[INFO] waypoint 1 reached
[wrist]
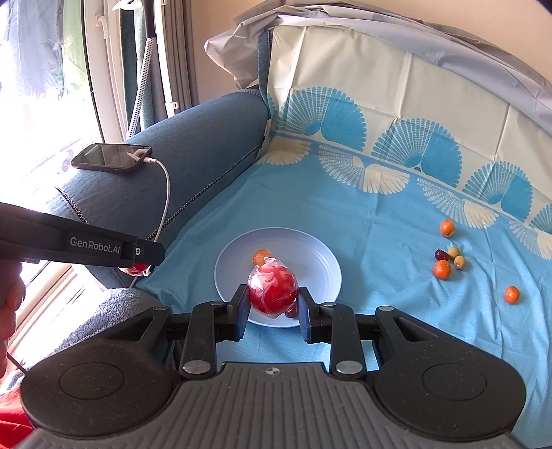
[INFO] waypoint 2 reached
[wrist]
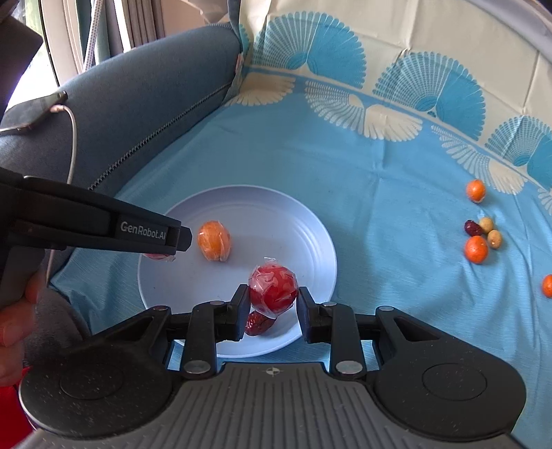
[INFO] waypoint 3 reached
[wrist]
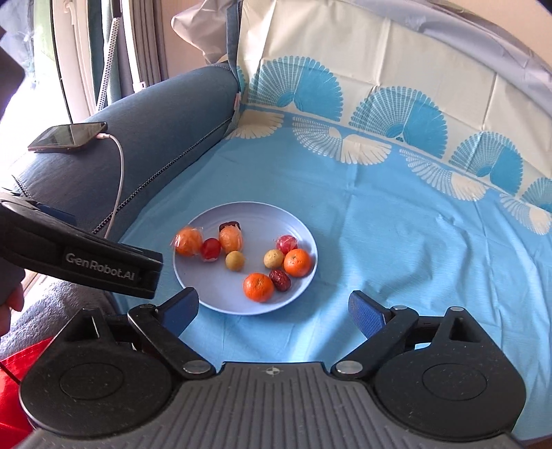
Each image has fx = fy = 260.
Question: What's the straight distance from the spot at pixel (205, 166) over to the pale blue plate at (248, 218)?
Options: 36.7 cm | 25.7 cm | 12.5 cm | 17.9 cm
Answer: 17.9 cm

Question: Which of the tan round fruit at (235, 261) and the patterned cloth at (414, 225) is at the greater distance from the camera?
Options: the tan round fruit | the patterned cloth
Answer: the patterned cloth

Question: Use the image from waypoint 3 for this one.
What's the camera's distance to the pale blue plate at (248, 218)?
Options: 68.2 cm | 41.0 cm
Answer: 41.0 cm

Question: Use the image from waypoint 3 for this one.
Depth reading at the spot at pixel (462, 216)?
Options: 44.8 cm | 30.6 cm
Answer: 44.8 cm

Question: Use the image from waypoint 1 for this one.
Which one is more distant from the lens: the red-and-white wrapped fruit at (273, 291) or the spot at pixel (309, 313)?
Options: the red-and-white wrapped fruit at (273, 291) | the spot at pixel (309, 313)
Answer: the red-and-white wrapped fruit at (273, 291)

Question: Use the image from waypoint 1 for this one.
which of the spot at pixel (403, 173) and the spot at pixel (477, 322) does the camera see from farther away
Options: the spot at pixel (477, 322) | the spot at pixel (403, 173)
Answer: the spot at pixel (403, 173)

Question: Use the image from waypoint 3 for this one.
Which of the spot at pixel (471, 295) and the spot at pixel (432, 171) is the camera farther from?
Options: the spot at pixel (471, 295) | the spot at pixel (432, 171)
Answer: the spot at pixel (432, 171)

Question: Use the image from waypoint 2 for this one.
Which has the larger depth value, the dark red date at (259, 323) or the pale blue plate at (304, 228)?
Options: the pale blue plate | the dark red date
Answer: the pale blue plate

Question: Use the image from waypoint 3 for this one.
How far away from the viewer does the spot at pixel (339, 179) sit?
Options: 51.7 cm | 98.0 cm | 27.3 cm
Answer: 51.7 cm

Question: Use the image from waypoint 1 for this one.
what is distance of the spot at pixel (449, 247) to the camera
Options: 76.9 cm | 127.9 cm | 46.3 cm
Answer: 46.3 cm

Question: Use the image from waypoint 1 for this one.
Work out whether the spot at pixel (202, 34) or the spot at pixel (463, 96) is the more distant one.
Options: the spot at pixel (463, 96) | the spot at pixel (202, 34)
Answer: the spot at pixel (202, 34)

